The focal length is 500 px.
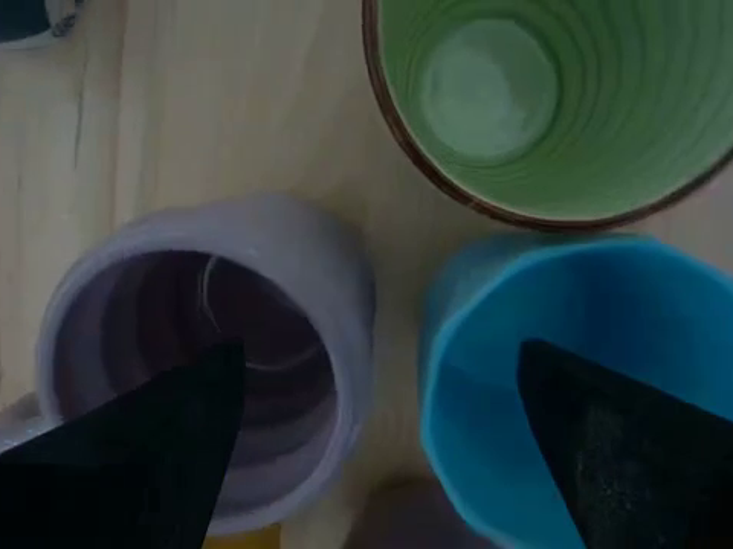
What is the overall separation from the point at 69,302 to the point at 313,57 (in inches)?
5.50

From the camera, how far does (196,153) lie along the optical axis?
8.30 inches

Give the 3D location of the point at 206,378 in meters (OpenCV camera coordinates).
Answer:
(-0.027, 0.018, 0.082)

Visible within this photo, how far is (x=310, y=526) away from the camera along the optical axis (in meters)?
0.242

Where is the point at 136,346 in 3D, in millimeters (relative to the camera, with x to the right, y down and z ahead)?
(-72, 23, 150)

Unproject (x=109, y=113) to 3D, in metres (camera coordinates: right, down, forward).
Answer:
(-0.130, -0.081, 0.243)

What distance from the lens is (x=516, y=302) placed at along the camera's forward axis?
0.698ft

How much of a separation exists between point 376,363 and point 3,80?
0.234 meters

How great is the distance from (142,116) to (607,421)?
0.800 ft

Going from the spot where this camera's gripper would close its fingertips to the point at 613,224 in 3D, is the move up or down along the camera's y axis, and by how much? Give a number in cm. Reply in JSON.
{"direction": "up", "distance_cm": 3.1}

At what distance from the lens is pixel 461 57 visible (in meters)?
0.197

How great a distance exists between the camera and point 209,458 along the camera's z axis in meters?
0.083

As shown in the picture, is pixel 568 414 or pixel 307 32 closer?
pixel 568 414

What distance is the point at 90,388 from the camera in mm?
127

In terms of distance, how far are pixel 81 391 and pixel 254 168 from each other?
0.118 meters

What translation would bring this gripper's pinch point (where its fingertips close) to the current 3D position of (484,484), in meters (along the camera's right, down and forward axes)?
(0.027, 0.037, 0.026)

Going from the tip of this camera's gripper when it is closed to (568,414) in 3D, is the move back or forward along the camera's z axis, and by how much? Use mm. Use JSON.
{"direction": "back", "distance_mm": 21}

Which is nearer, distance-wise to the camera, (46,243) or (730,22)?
(730,22)

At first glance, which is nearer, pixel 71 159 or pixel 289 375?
pixel 289 375

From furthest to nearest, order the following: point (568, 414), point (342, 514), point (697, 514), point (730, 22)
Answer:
1. point (342, 514)
2. point (730, 22)
3. point (568, 414)
4. point (697, 514)

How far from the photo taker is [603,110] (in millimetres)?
158

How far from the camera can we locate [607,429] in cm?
7.9

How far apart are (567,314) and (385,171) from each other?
0.318 feet

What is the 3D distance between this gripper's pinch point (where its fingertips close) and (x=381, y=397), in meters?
0.126

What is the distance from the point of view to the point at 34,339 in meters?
0.268

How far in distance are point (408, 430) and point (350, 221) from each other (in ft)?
0.334

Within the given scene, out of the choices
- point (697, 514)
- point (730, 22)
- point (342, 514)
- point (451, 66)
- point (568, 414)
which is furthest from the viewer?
point (342, 514)
